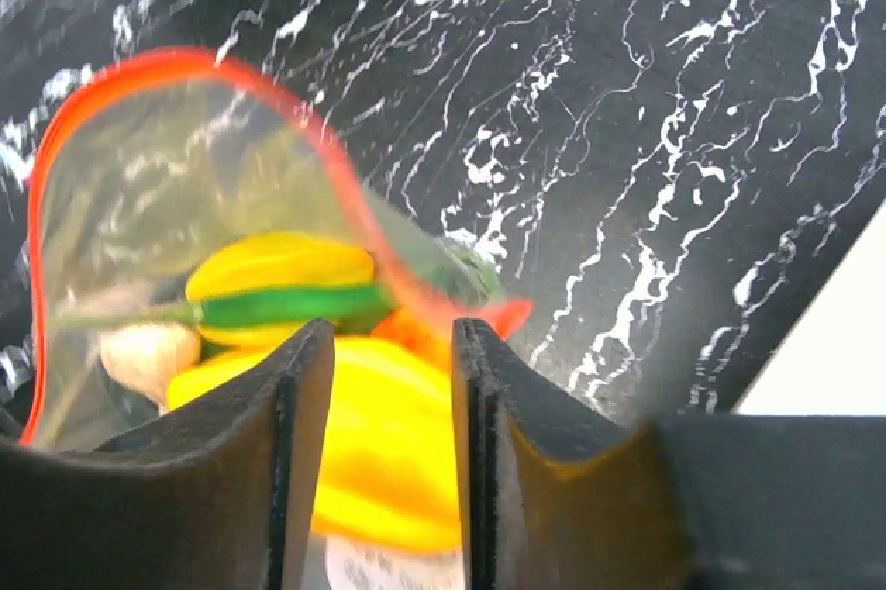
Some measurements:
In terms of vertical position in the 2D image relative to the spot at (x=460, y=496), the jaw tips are further up.
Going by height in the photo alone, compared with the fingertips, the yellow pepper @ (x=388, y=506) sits lower.
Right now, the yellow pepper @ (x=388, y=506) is 9.3 cm from the gripper tips.
